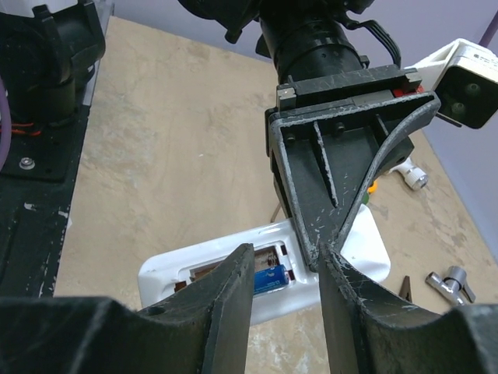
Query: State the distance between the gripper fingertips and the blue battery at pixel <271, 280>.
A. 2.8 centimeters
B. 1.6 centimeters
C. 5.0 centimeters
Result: A
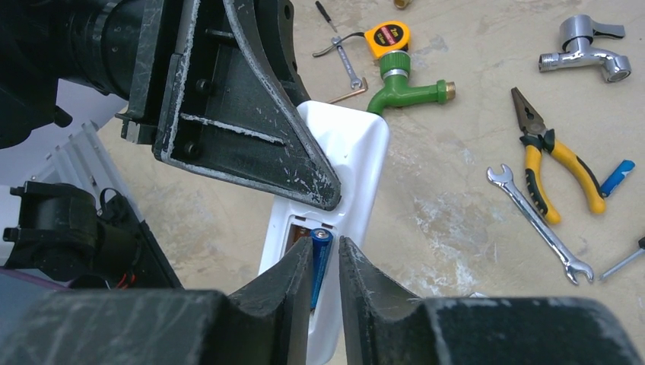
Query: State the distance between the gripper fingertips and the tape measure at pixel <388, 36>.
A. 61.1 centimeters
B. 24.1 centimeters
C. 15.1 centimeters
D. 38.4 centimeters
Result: D
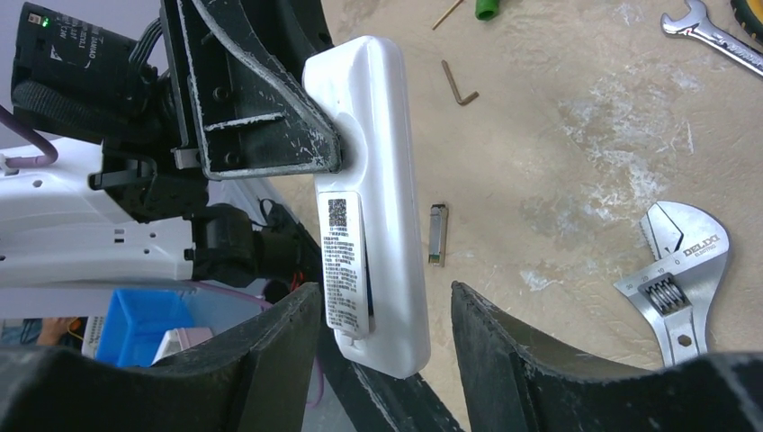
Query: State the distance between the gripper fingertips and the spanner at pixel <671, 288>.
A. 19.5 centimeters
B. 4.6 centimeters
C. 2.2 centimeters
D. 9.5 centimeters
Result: A
